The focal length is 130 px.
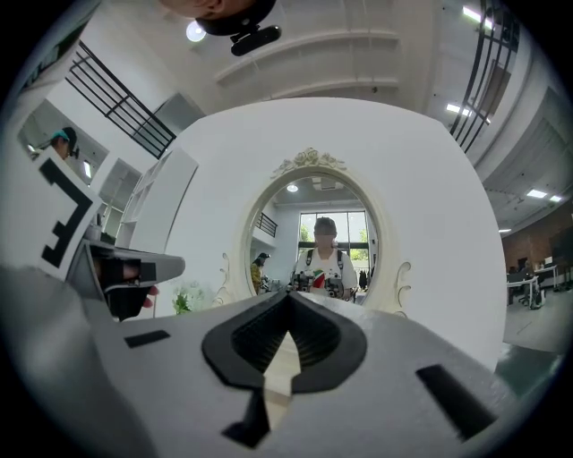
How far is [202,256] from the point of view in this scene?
0.568 m

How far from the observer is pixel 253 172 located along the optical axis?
637mm

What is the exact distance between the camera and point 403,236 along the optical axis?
12.95 inches

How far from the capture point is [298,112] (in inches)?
30.01

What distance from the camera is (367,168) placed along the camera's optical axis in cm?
44.3

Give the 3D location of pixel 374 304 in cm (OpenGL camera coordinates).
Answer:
(22.7, -20.8, -29.4)

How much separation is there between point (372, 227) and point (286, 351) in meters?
0.461

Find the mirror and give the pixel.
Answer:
[318, 241]

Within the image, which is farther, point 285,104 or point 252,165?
point 285,104

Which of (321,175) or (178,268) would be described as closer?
(178,268)

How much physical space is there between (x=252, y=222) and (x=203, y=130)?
183.1 cm

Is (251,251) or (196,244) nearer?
(251,251)

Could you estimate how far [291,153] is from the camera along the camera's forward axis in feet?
1.957

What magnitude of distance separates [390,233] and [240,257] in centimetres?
50.2

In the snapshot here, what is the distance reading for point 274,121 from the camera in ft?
2.618

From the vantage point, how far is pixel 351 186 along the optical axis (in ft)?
1.481

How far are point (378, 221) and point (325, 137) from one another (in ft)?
1.566

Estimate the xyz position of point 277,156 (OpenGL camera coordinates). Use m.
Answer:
(-0.058, 0.343, -0.621)
